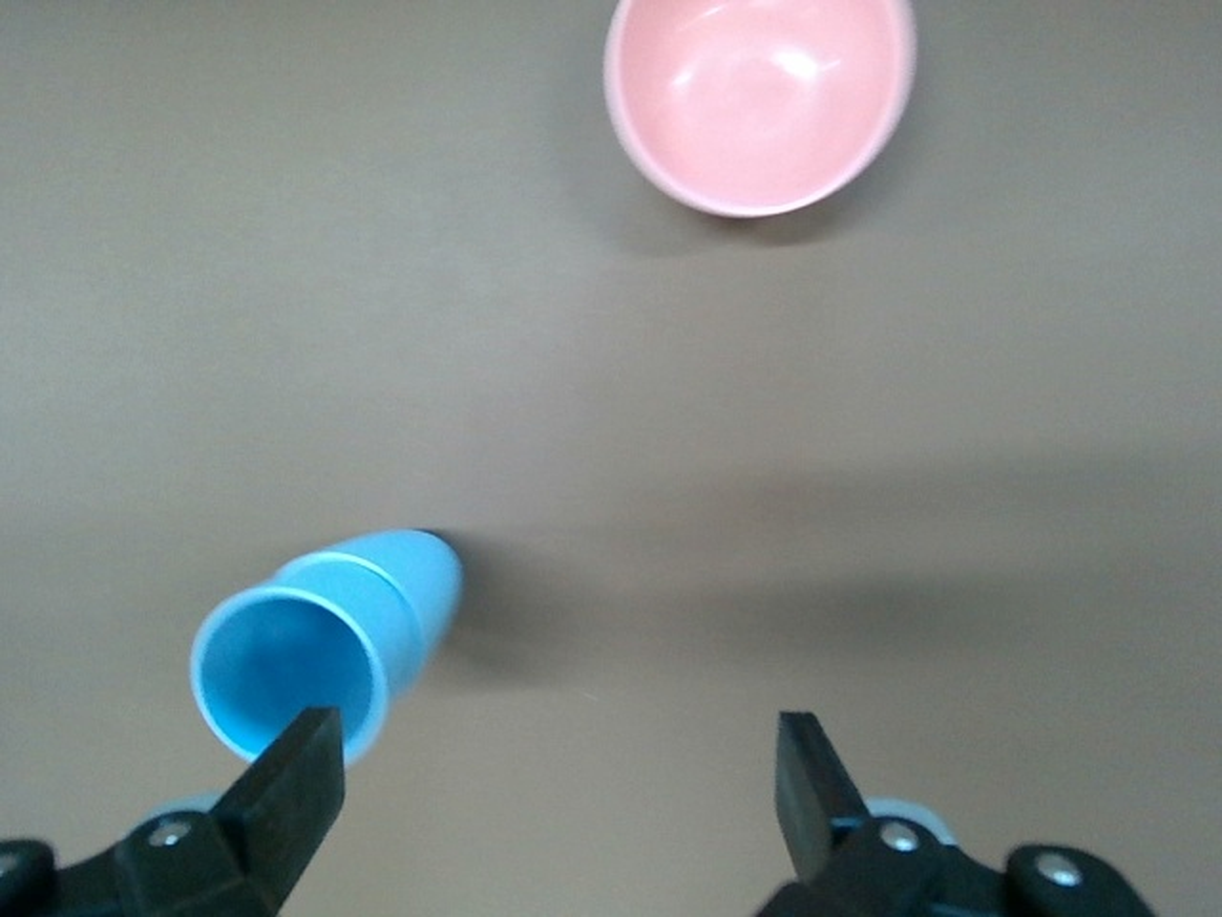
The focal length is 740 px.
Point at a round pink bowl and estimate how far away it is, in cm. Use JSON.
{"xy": [753, 106], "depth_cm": 37.7}
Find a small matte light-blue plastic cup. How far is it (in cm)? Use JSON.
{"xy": [384, 619], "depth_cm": 30.5}
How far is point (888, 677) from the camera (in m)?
0.43
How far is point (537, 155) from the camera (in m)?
0.40
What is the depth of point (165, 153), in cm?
42.1
